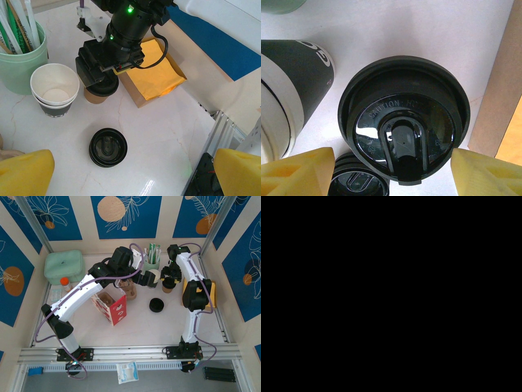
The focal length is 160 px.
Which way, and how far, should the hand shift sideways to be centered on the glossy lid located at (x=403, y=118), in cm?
right by 0.6cm
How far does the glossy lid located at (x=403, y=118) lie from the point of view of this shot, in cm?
roughly 8.9cm
